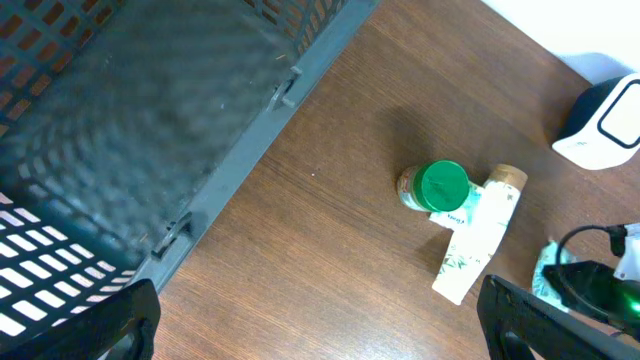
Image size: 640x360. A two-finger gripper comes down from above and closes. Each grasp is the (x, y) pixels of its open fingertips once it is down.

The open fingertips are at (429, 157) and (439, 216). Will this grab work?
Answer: Yes

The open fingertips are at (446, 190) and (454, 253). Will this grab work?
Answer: No

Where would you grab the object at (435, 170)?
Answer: [[431, 155], [436, 218]]

